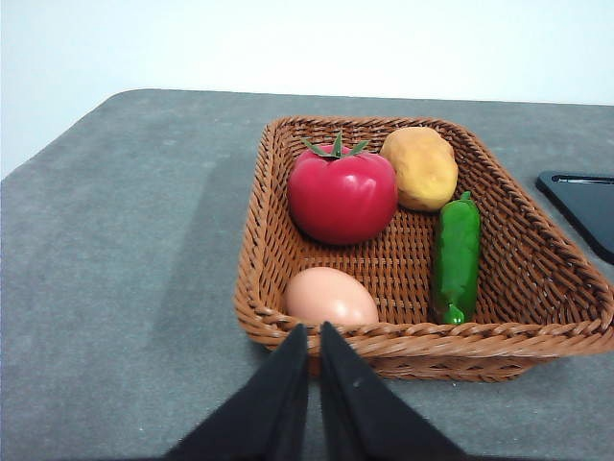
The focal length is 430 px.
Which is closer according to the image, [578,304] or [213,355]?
[578,304]

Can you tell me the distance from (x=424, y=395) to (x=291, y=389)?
177mm

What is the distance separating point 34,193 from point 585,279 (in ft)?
1.459

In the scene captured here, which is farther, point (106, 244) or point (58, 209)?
point (58, 209)

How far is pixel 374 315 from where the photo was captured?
24.0 cm

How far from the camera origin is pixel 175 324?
27.8 centimetres

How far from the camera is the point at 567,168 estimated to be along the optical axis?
0.505 m

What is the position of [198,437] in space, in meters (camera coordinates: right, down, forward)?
(-0.019, 0.034, 0.072)

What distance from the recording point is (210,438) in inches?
2.82

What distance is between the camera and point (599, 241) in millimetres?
368

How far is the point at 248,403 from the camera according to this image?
3.20 inches

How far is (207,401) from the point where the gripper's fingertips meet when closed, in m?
0.138

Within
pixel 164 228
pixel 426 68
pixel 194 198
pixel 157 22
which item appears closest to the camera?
pixel 164 228

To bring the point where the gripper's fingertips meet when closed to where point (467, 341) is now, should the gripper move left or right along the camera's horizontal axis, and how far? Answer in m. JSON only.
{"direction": "right", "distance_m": 0.068}

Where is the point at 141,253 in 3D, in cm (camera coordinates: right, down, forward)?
(-13.4, 1.7, 33.9)

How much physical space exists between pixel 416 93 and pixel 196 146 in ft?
1.252

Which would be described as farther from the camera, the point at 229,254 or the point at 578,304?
the point at 229,254

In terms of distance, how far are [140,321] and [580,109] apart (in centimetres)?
72.6

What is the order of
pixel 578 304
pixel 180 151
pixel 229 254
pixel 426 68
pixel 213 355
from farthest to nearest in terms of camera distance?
pixel 426 68, pixel 180 151, pixel 229 254, pixel 213 355, pixel 578 304

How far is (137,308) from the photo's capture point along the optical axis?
0.288 metres

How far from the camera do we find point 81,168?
45.3cm

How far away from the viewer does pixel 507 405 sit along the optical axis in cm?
24.0

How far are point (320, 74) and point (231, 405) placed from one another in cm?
66.7

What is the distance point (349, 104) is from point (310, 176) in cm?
40.0

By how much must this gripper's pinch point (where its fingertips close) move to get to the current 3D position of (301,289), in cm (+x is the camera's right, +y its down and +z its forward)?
(-0.8, 0.3, 12.1)

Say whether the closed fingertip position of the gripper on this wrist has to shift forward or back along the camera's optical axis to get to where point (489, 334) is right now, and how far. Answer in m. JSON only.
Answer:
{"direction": "forward", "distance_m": 0.077}

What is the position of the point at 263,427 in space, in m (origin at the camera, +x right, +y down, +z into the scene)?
(-0.009, 0.033, 0.074)
